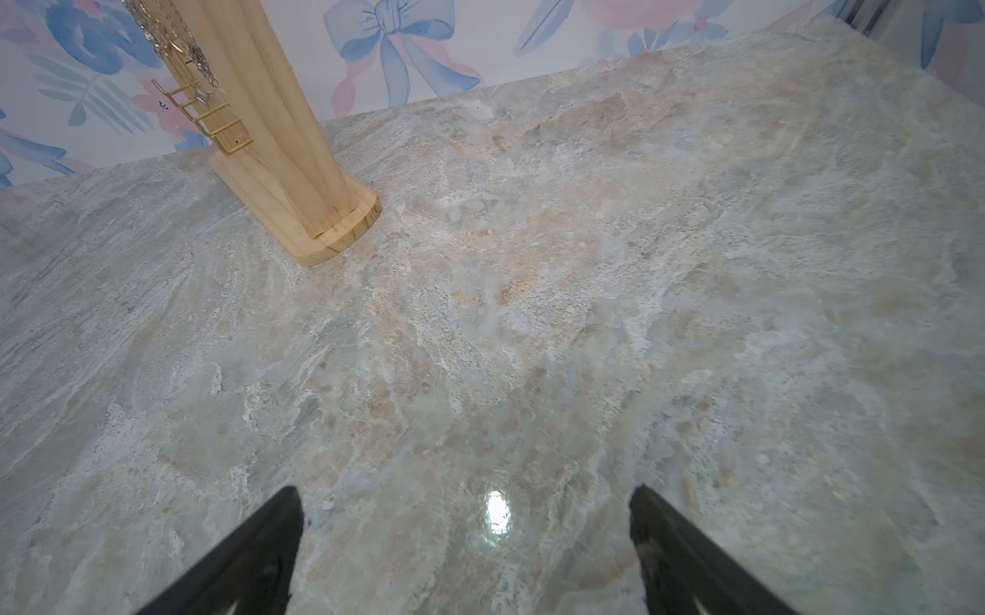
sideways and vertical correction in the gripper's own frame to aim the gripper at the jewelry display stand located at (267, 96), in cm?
13.6 to the left and 10.3 up
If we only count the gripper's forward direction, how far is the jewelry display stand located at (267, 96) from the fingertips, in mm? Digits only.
197
